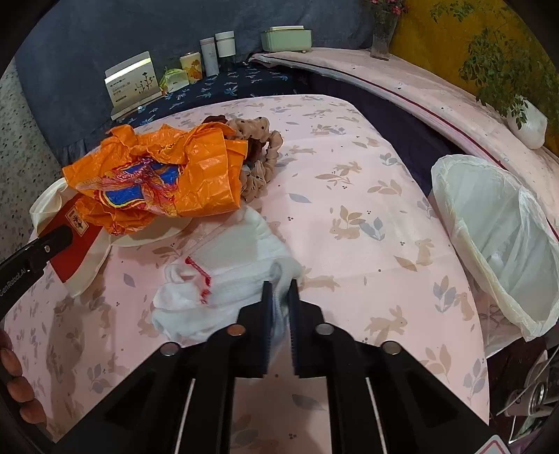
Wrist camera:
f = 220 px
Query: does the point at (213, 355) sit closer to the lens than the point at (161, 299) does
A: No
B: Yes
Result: B
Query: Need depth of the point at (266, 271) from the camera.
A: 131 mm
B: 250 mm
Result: A
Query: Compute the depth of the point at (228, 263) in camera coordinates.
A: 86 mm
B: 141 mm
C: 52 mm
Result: B
